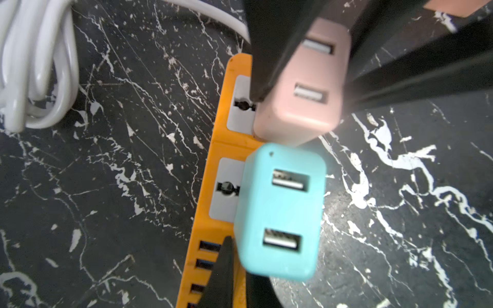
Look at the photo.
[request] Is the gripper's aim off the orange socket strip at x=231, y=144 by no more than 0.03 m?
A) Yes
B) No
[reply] B) No
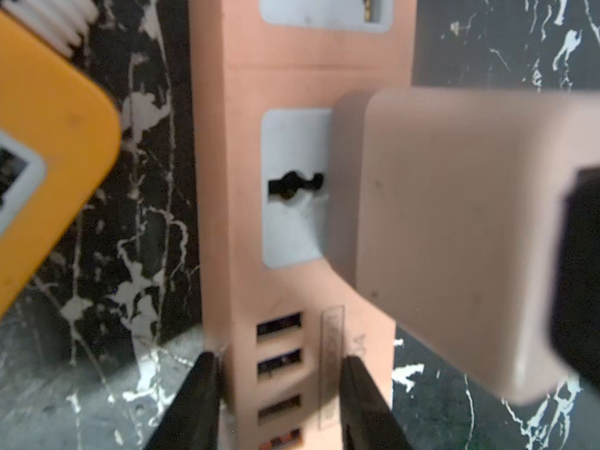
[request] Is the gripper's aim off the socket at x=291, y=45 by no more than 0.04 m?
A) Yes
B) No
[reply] B) No
